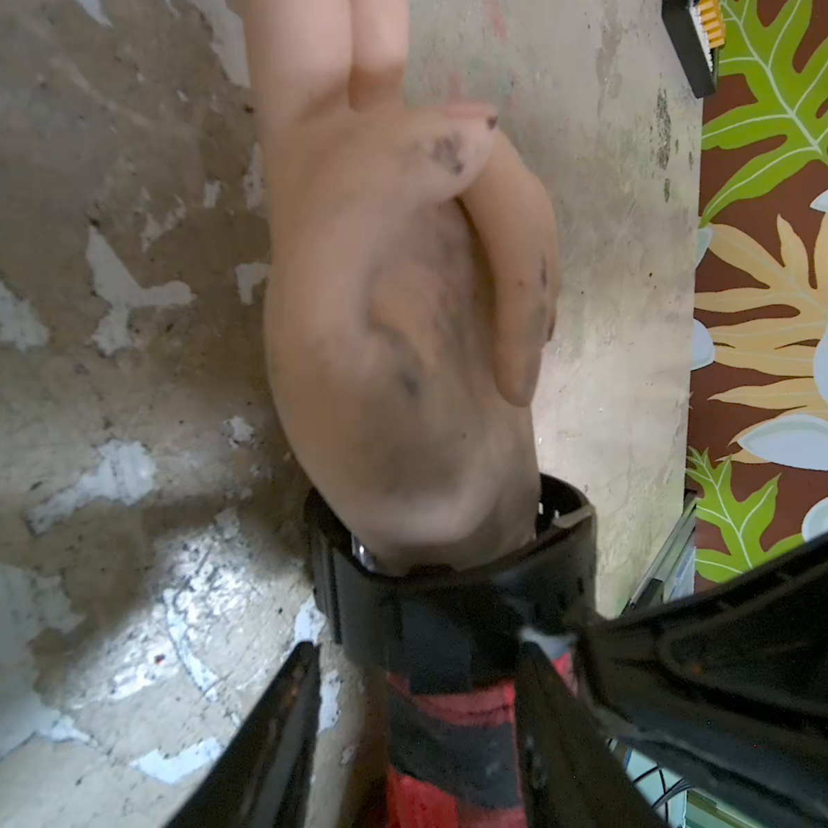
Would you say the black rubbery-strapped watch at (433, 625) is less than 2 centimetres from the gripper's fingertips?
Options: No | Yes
Yes
